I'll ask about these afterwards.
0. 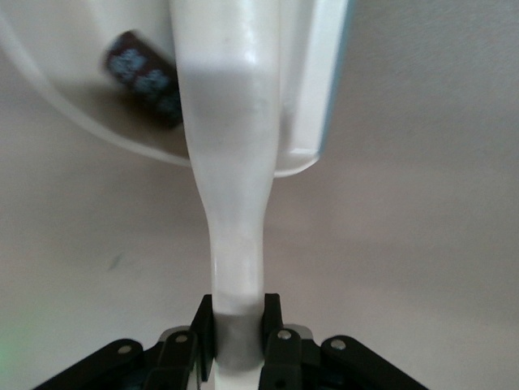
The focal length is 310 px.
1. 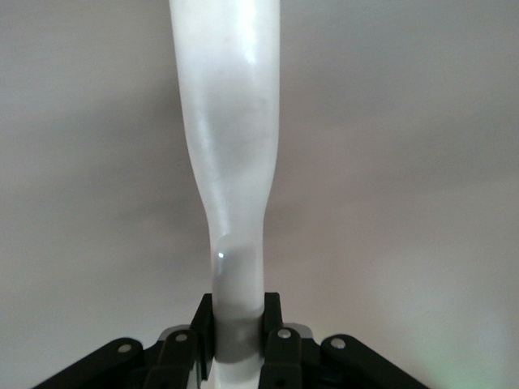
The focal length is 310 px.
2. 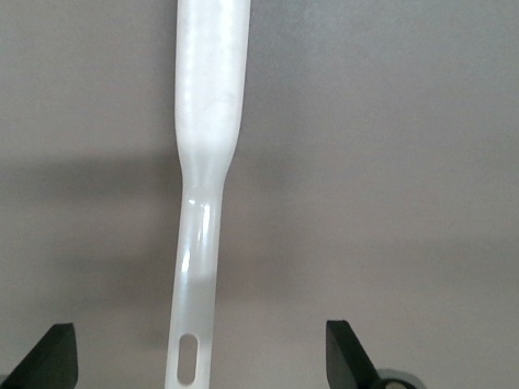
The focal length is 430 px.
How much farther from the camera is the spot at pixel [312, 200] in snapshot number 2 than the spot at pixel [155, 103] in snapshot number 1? 67 mm
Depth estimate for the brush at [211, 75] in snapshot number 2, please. around 219 mm
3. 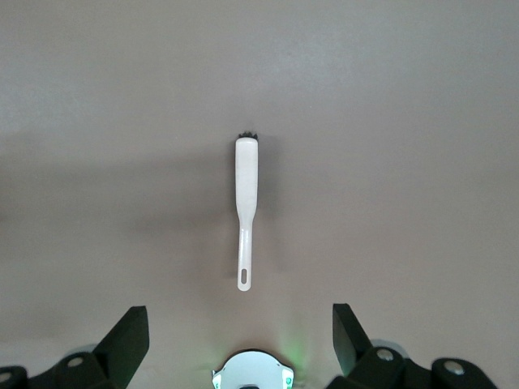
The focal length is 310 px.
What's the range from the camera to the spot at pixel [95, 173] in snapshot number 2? around 280 mm
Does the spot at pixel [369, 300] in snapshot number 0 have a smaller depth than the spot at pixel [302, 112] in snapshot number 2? yes
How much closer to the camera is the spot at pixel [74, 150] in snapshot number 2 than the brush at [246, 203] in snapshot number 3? 295 mm
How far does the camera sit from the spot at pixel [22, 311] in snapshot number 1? around 326 mm
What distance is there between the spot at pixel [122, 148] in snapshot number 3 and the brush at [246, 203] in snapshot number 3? around 254 mm
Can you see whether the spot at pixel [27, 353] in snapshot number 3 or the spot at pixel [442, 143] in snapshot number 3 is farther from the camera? the spot at pixel [27, 353] in snapshot number 3
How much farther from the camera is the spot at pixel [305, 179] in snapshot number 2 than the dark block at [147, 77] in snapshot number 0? 114 mm
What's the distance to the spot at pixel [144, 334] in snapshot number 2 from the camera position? around 315 mm
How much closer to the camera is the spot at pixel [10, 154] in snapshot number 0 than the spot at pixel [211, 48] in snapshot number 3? 292 mm
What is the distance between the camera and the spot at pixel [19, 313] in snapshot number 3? around 696 mm
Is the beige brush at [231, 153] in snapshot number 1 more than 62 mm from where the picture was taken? yes
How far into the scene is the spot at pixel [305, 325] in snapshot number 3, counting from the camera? around 698 mm
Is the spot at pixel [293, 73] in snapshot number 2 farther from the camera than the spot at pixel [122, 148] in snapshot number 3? no
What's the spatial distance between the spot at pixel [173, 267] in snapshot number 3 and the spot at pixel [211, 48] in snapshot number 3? around 435 mm
